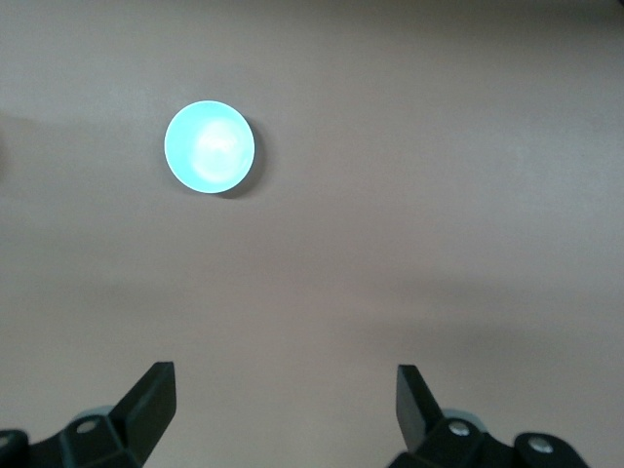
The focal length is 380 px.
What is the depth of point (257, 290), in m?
0.57
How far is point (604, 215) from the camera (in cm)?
54.1
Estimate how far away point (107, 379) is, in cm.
59.2
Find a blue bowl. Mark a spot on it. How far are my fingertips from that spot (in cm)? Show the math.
Where the fingertips would meet: at (289, 372), depth ≈ 16.4 cm
Blue bowl: at (209, 136), depth ≈ 53.2 cm
Forward = object depth − fingertip depth = 53.2 − 16.4 = 36.8 cm
Right of the fingertips ≈ -13.8 cm
Down from the fingertips ≈ -19.9 cm
Straight-line distance = √(forward² + right² + down²) = √(36.8² + (-13.8)² + (-19.9)²) = 44.1 cm
